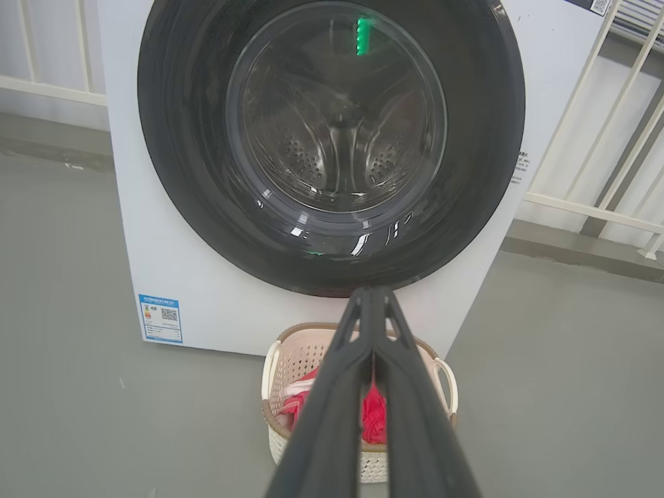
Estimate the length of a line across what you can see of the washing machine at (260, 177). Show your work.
Physical size: about 60.6 cm
Edge pixels: (116, 177), (530, 177)
Size in the image = 530 - 116 = 414 px
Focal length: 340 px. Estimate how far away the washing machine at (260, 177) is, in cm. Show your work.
Depth = focal length * physical size / size in the image = 340 * 60.6 / 414 = 49.8 cm
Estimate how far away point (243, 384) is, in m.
0.633
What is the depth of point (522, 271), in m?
1.347
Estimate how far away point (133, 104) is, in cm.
41.8
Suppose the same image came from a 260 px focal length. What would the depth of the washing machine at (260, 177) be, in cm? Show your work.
Depth = focal length * physical size / size in the image = 260 * 60.6 / 414 = 38.1 cm
